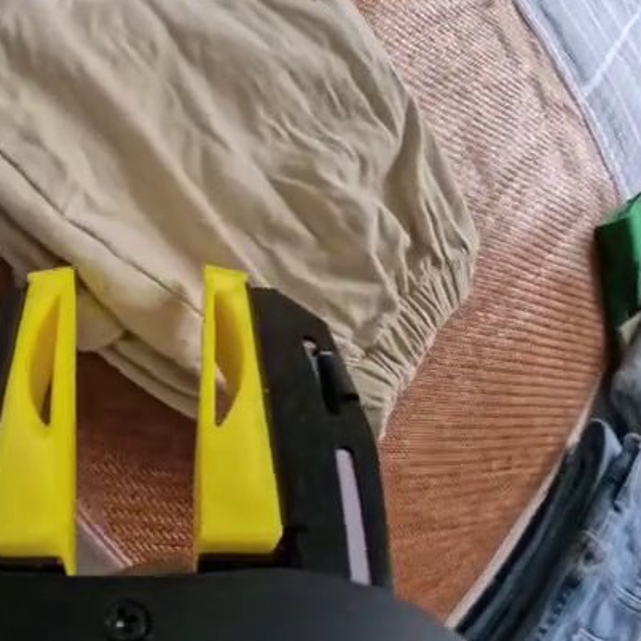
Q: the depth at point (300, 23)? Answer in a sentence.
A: The estimated depth of point (300, 23) from the camera is 229 millimeters.
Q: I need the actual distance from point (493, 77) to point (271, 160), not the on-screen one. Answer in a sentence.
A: A string stretched from point (493, 77) to point (271, 160) would measure 292 millimeters.
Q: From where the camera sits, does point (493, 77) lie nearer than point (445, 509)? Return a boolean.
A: false
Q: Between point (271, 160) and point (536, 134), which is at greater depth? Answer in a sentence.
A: Of point (271, 160) and point (536, 134), the one with the larger depth is point (536, 134).
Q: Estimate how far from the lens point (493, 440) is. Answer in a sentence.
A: The image puts point (493, 440) at a depth of 342 millimeters.
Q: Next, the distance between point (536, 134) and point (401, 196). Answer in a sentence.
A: The Euclidean distance from point (536, 134) to point (401, 196) measures 258 millimeters.
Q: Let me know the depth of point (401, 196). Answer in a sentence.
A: The distance from the camera to point (401, 196) comes out to 261 millimeters.
